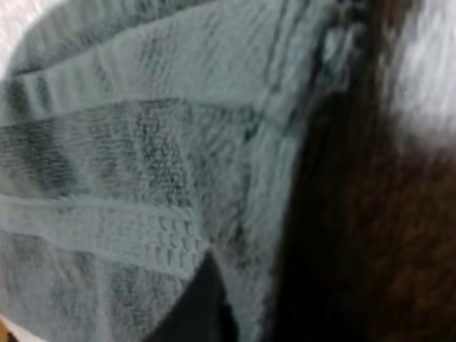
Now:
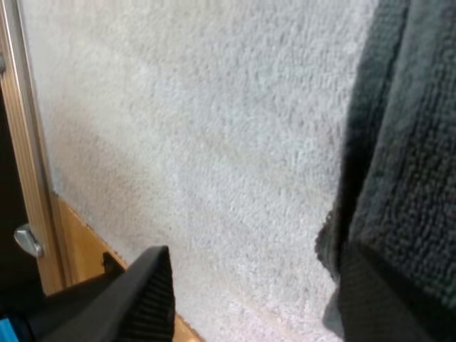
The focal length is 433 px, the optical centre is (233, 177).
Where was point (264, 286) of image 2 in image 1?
out of view
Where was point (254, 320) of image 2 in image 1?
out of view
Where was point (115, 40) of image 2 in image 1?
out of view
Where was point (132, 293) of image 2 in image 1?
on the gripper
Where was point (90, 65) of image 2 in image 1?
out of view
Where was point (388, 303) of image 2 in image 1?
on the gripper
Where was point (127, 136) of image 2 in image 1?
out of view
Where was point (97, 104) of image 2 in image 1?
out of view
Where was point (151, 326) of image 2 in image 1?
on the gripper
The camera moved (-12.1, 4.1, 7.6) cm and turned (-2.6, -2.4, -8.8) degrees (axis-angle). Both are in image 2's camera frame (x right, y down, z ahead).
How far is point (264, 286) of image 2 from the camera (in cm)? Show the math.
Same point in image 1: out of view, so can't triangulate
Depth ≈ 22.5 cm
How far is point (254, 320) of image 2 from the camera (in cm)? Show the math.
Same point in image 1: out of view, so can't triangulate
Depth ≈ 24.2 cm
